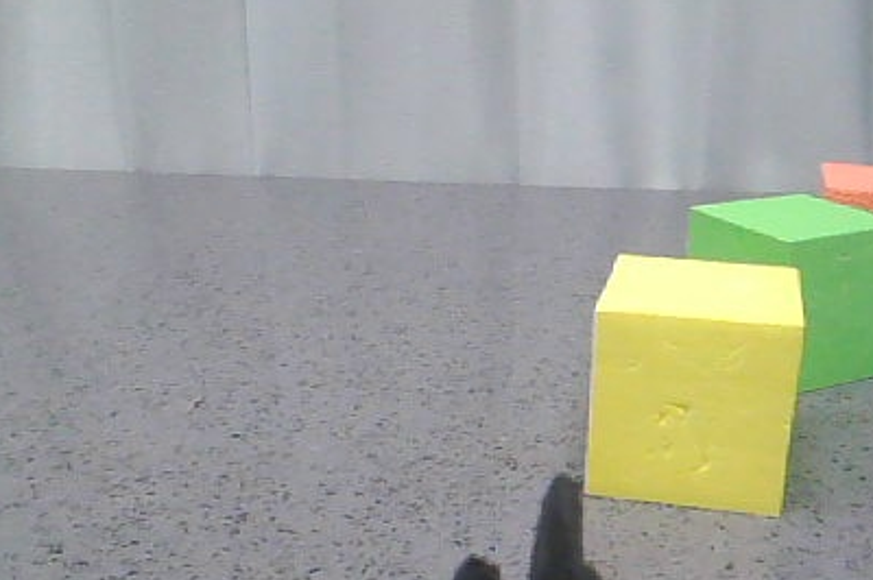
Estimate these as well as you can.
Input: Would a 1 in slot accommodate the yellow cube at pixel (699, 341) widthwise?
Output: no
